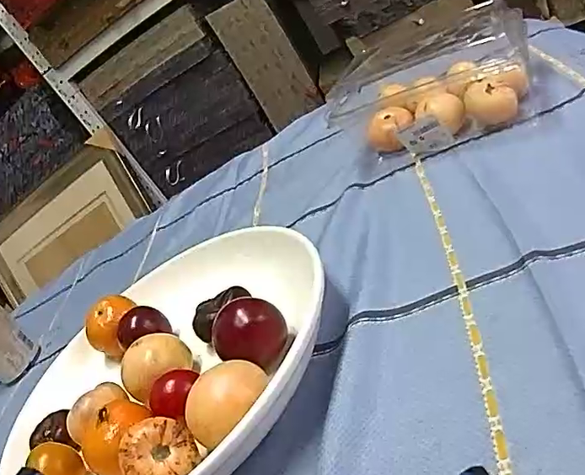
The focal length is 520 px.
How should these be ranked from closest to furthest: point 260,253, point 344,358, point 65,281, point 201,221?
point 344,358
point 260,253
point 201,221
point 65,281

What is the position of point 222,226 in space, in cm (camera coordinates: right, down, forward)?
(-6.9, -1.1, 51.5)

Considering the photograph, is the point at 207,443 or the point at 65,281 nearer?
the point at 207,443

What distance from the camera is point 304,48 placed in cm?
139.4

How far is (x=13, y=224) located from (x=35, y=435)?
4.485 ft

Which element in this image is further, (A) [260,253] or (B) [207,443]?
(A) [260,253]

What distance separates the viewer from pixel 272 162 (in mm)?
582

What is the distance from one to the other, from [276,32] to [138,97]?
1.377ft

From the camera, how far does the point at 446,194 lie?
0.342 m

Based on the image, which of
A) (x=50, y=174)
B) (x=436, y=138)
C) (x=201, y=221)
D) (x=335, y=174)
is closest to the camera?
(x=436, y=138)

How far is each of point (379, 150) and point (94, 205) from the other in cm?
116.5

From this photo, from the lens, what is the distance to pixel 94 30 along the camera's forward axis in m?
1.256

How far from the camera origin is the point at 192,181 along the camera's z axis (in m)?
1.504

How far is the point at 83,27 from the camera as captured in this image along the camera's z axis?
1251 millimetres

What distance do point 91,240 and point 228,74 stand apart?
62.3 centimetres

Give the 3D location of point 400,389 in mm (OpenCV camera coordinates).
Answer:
(50, 68, 226)

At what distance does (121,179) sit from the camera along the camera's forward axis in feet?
4.580

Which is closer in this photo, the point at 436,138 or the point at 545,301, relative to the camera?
the point at 545,301

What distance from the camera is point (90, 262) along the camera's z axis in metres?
0.696

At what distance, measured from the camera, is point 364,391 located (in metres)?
0.235

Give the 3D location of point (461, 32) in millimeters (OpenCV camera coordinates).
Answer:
(138, -171, 385)

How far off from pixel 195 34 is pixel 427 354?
1.269 metres

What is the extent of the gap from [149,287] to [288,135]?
0.284 meters
